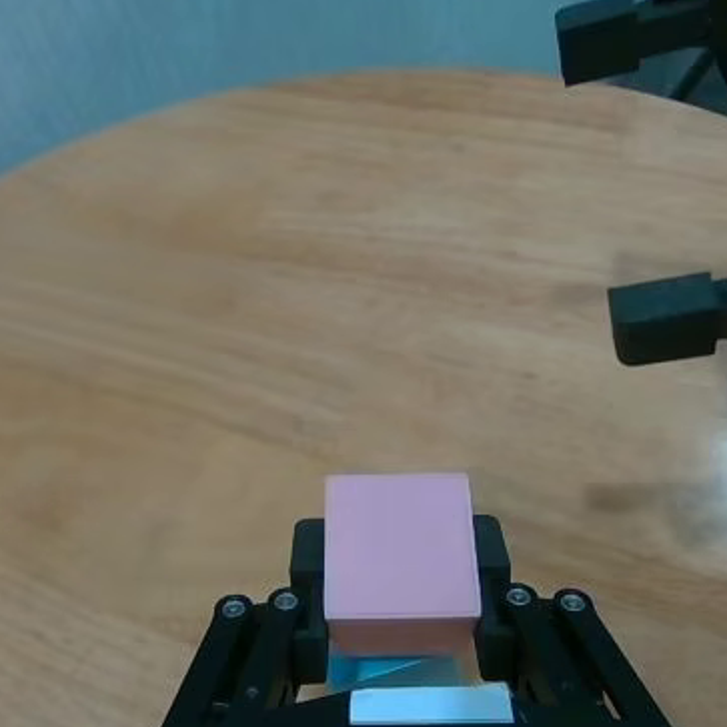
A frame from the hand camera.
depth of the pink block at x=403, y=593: 14.4 centimetres
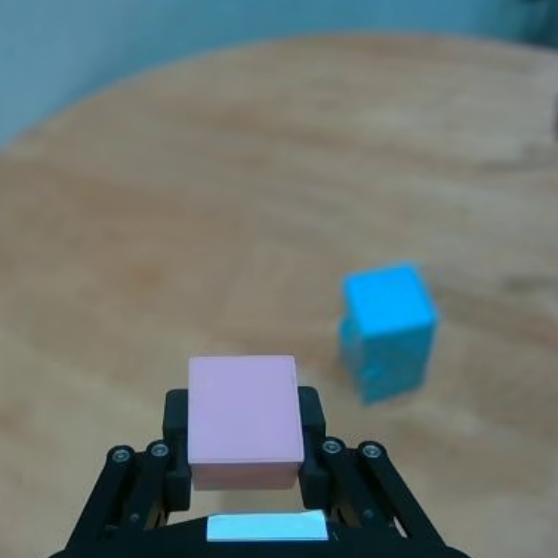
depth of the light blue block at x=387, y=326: 22.7 centimetres
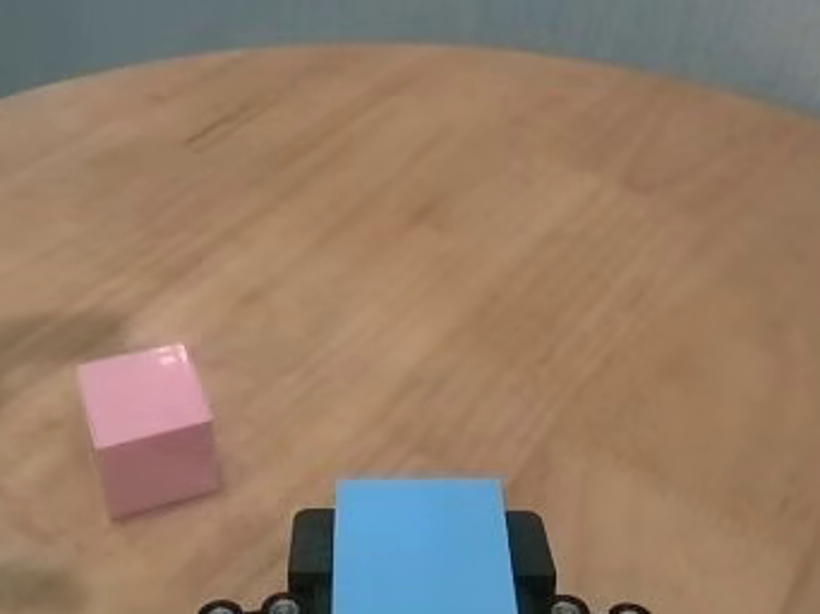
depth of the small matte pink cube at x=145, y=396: 24.5 centimetres
